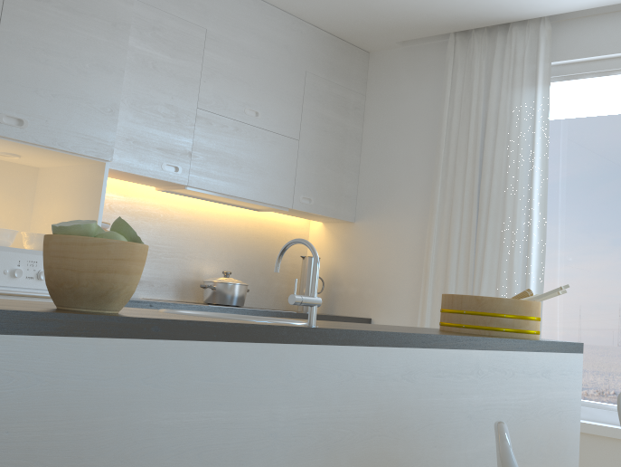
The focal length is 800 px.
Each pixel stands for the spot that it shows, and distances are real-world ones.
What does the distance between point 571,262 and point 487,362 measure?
6.55 ft

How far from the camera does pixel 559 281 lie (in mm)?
4324

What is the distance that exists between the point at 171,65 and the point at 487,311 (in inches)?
83.7

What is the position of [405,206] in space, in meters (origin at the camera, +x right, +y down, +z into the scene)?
(0.59, -0.17, 4.95)

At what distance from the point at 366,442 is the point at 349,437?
74mm

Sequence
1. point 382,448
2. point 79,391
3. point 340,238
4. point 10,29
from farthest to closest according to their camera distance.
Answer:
point 340,238, point 10,29, point 382,448, point 79,391

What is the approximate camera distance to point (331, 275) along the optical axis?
528 centimetres

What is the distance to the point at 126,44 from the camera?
3628mm

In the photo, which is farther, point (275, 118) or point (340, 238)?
point (340, 238)

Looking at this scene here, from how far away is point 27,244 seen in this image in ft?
11.9

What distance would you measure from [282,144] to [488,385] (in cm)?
250

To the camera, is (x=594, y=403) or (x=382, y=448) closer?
(x=382, y=448)

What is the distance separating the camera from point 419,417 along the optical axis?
7.31 feet

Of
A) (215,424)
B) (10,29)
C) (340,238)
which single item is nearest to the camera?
(215,424)

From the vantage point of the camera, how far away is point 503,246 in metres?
4.36

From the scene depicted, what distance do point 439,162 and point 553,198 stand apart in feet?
2.32

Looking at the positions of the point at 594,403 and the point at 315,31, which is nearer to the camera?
the point at 594,403

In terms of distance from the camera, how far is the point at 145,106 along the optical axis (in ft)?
13.0

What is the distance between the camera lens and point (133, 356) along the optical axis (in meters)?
1.52

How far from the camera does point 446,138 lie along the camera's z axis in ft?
15.6

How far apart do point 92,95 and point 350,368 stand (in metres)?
2.06

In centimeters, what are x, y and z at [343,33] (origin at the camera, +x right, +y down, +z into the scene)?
(21, -126, 498)

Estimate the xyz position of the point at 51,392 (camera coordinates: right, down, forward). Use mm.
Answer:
(-439, 267, 1396)
